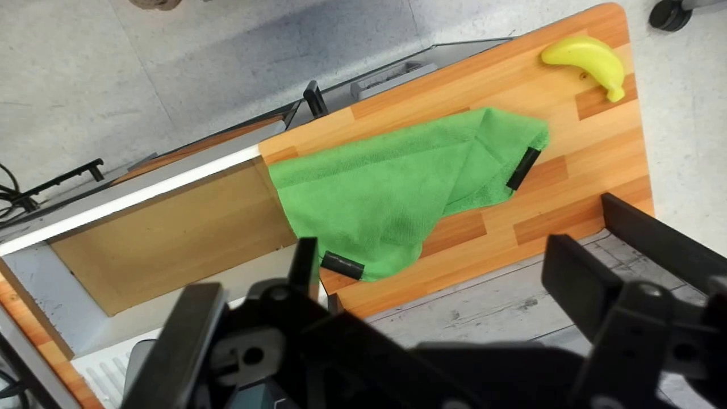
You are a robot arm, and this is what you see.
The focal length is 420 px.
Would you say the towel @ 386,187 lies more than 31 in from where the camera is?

Nope

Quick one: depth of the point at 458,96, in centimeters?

41.8 cm

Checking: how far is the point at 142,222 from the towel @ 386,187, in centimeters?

34.5 cm

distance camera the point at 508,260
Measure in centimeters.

47.8 cm

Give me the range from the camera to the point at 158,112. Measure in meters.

0.941 m

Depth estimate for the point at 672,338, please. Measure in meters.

0.109 m

